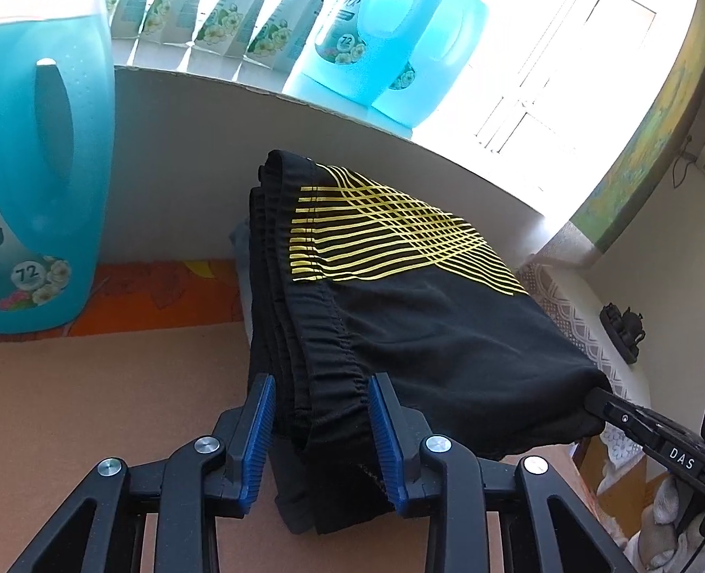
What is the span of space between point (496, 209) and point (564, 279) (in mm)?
588

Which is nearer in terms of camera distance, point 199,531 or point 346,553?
point 199,531

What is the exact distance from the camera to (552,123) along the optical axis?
1.27 meters

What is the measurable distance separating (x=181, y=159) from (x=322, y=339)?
8.13 inches

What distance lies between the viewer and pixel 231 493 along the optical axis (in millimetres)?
61

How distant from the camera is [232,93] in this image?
0.22 m

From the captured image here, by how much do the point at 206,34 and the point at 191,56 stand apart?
0.335ft

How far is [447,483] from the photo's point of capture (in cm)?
6.1

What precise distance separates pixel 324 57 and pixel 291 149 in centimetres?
18.3

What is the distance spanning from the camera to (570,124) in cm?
117.3

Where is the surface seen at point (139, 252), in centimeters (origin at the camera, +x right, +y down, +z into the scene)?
(-19.3, -3.3, 25.7)

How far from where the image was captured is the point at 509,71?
1289mm

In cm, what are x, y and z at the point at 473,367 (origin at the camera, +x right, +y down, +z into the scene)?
(6.8, 4.4, 17.3)

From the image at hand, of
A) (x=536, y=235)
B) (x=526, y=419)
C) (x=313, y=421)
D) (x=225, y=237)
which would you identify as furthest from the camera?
(x=536, y=235)

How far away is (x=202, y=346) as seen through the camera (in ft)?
0.76

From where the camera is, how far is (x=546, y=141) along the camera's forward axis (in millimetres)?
1307

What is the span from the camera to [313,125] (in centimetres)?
28.7

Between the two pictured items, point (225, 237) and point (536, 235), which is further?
point (536, 235)

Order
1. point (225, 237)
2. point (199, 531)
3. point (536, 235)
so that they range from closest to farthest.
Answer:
point (199, 531), point (225, 237), point (536, 235)

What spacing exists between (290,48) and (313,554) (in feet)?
1.63

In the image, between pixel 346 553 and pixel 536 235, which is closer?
pixel 346 553

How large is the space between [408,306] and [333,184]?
0.333 feet

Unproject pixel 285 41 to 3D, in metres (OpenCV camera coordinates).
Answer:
(-0.073, -0.301, 0.319)
